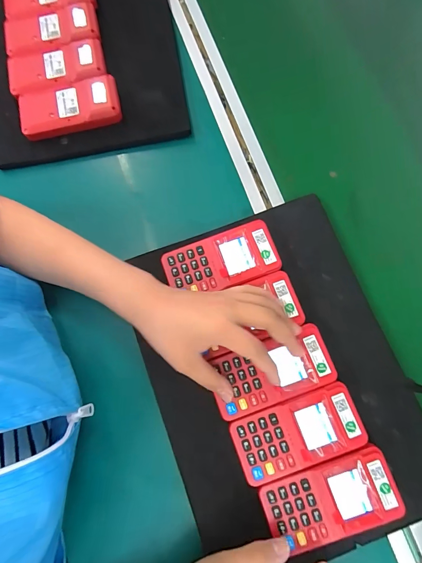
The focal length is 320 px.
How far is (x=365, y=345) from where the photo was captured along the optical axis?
33.7 cm

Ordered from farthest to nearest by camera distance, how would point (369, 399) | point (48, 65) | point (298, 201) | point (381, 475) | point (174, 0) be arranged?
point (174, 0), point (48, 65), point (298, 201), point (369, 399), point (381, 475)

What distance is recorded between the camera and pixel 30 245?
0.306 m

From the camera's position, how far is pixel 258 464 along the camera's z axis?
30.4 cm

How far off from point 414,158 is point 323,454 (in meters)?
0.579

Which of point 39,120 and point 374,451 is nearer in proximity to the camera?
point 374,451

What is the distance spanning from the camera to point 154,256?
37.2 centimetres

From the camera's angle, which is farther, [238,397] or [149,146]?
[149,146]

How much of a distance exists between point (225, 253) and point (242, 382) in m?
0.136

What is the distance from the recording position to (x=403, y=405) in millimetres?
325

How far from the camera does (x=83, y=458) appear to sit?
335 mm

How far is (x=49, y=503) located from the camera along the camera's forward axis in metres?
0.216

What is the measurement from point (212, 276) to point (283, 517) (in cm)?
23.6

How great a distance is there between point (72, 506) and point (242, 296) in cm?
27.5

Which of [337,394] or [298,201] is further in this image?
[298,201]

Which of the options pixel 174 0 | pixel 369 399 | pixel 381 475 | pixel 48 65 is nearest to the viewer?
pixel 381 475

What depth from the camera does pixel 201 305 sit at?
0.287 meters

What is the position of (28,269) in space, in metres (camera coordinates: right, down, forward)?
(-0.180, -0.012, 0.317)

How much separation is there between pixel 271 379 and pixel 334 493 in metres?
0.122

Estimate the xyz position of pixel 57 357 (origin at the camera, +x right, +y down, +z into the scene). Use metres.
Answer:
(-0.141, 0.070, 0.295)

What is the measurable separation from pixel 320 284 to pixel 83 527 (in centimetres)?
35.0

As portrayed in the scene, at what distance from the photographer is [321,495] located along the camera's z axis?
295 mm

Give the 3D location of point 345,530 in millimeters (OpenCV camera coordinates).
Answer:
(119, 221, 286)
